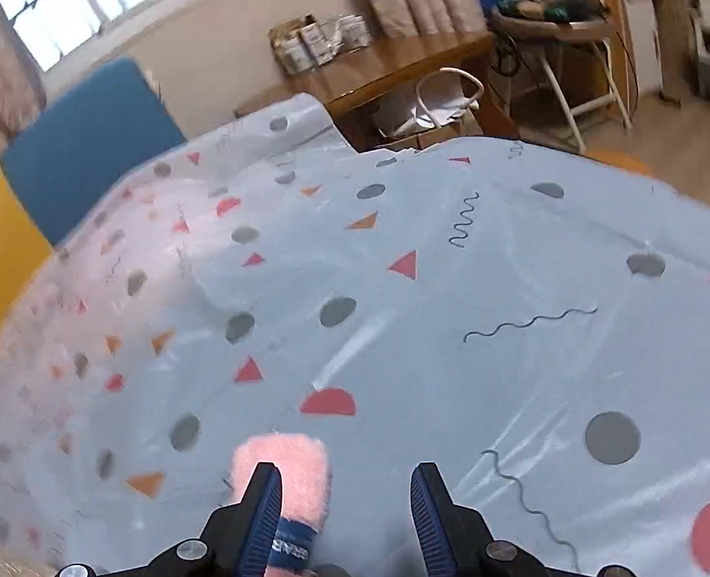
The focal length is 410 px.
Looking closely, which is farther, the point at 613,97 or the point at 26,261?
the point at 613,97

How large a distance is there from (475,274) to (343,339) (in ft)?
0.355

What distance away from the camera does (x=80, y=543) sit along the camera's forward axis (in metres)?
0.234

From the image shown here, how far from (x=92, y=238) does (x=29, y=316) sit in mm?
274

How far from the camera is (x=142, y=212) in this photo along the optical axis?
1.853 feet

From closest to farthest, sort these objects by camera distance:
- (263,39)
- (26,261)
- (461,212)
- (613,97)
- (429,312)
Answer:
(429,312), (461,212), (26,261), (263,39), (613,97)

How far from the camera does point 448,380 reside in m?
0.237

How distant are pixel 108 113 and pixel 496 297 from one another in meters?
0.885

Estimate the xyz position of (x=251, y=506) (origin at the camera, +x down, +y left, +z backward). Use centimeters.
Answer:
(5.2, 2.5, -8.6)

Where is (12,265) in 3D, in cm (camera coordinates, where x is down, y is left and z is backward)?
(-10.0, 77.7, -68.7)

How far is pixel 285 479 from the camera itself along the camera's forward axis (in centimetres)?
19.4

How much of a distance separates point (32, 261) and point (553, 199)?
3.209 feet

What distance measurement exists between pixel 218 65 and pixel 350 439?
1186 millimetres

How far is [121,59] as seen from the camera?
2.384 feet

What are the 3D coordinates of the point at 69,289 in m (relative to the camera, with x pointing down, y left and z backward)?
(-0.020, 0.447, -0.527)

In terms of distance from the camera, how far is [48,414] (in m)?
0.404

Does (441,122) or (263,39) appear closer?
(441,122)

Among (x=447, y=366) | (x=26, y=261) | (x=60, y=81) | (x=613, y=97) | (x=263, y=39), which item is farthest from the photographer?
(x=613, y=97)

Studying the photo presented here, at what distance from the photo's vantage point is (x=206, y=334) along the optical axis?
35.7 cm

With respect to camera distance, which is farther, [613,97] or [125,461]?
[613,97]

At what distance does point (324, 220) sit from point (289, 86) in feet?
2.657

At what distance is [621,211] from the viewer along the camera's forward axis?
0.938ft

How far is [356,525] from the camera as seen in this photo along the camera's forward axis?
0.190 meters
